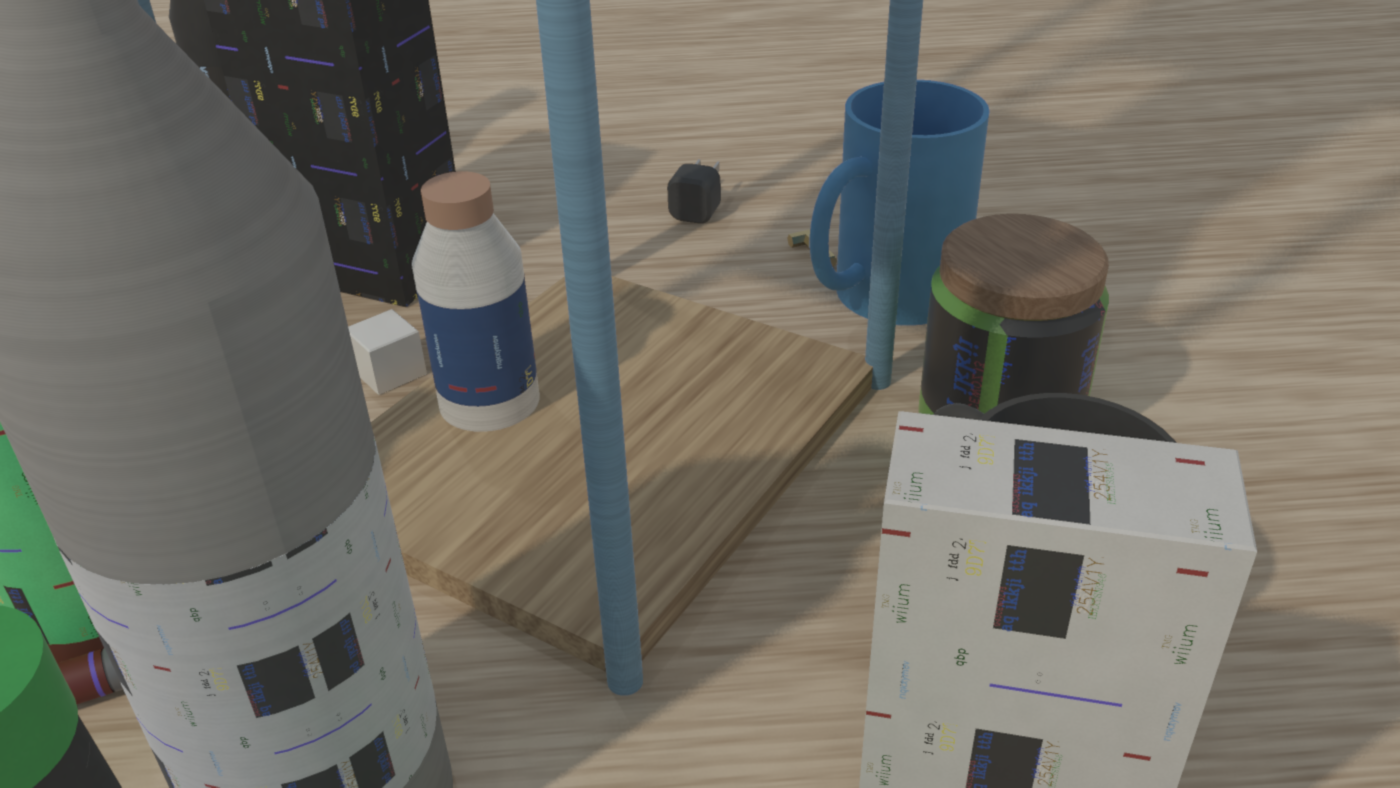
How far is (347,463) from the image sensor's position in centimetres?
33.0

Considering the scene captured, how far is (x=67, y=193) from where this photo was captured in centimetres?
26.2

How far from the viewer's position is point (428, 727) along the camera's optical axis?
0.41 m

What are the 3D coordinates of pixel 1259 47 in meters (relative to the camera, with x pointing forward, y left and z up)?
(0.987, -0.449, 0.278)

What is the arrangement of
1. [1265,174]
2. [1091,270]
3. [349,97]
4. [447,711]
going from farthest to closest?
[1265,174] → [349,97] → [1091,270] → [447,711]

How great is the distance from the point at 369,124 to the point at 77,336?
392 mm

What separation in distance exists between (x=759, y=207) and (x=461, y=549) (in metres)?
0.35

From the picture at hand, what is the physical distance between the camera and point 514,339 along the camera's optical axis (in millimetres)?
567

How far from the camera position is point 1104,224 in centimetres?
76.2

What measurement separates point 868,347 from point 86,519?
399 mm

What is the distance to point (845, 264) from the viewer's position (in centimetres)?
68.1

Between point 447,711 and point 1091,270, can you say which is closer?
point 447,711

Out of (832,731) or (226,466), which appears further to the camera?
(832,731)

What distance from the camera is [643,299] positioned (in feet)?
2.23

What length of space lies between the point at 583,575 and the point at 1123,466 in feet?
0.83

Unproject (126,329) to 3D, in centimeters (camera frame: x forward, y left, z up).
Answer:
(26.8, 12.5, 1.4)

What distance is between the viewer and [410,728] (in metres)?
0.39
